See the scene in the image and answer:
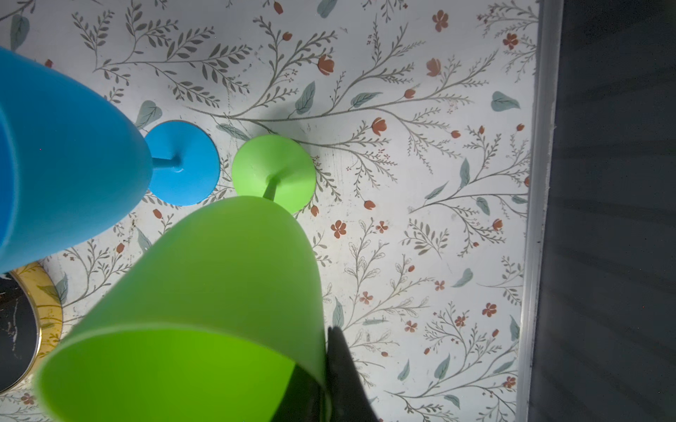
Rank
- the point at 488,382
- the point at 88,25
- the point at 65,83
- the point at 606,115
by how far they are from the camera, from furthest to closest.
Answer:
1. the point at 488,382
2. the point at 606,115
3. the point at 88,25
4. the point at 65,83

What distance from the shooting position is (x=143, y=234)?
0.236 meters

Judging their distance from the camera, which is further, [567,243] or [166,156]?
[567,243]

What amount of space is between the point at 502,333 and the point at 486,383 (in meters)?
0.061

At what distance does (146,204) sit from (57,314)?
0.140 m

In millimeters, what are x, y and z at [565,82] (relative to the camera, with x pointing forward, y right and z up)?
(279, 285, 136)

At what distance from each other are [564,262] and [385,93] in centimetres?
29.9

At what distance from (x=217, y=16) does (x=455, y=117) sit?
0.800 ft

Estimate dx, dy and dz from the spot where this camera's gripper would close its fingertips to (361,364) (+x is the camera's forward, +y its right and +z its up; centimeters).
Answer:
(17.6, 4.2, -12.0)

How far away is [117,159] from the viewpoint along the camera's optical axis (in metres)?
0.107

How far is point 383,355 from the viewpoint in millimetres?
271

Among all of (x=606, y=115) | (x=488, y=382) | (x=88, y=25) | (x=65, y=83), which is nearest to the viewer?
(x=65, y=83)

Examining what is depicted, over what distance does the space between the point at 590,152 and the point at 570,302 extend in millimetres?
170

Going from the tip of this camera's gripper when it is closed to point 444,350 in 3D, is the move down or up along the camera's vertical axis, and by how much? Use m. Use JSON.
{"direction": "down", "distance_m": 0.107}

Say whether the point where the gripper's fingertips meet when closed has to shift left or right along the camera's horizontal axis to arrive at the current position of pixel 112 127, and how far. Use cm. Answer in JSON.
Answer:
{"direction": "left", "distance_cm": 9.5}

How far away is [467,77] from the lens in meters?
0.236

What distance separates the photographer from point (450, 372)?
0.916ft

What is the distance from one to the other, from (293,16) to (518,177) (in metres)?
0.274

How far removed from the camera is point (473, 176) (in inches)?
9.82

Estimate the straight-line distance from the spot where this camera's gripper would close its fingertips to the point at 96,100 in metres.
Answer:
0.139

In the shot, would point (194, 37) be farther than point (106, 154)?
Yes

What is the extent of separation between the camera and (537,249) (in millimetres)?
320

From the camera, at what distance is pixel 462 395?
0.932 ft

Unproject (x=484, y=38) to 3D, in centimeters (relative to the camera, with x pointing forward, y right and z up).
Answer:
(23.1, 15.6, 15.4)

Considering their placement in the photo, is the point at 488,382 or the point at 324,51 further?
the point at 488,382

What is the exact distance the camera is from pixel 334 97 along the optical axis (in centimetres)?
23.0

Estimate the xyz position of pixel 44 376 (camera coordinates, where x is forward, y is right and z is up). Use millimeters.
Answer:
(62, -74, -42)
